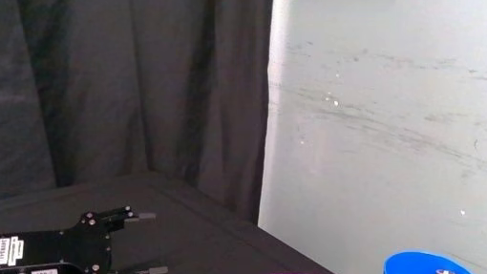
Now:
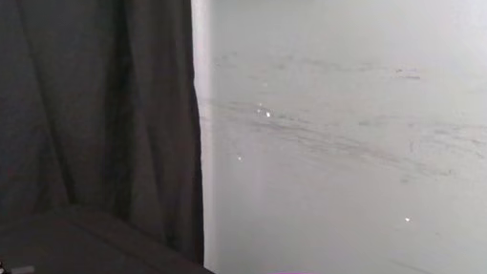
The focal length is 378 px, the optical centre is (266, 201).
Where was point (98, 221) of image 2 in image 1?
[175, 188]
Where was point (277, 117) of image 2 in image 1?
[344, 106]
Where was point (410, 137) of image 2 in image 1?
[475, 135]
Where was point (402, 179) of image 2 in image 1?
[462, 174]
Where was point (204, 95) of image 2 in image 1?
[276, 81]
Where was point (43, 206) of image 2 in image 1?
[126, 170]
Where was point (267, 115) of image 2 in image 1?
[335, 103]
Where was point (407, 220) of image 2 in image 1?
[462, 212]
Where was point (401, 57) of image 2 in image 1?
[476, 59]
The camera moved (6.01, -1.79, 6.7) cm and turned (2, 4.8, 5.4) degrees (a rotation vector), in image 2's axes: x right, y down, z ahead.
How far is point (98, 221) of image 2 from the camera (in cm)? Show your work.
Same point in image 1: (175, 188)
Lens distortion: small
Corrected for the turn = (175, 188) rotated by (-2, -4.8, -5.4) degrees = (141, 211)
Parallax in x = 141 − 98 = 43 px
Pixels from centre = 141 − 266 = -125 px
Depth = (focal length × move right − pixels from centre × move ahead) / parallax = (378 × 6.01 − (-125) × 6.7) / 43 = (2271.78 − (-837.5)) / 43 = 3109.28 / 43 = 72.3 cm
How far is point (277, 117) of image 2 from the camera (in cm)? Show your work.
Same point in image 1: (344, 106)
Lens distortion: small
Corrected for the turn = (344, 106) rotated by (-2, -4.8, -5.4) degrees = (303, 116)
Parallax in x = 303 − 277 = 26 px
Pixels from centre = 303 − 266 = 37 px
Depth = (focal length × move right − pixels from centre × move ahead) / parallax = (378 × 6.01 − 37 × 6.7) / 26 = (2271.78 − 247.9) / 26 = 2023.88 / 26 = 77.8 cm
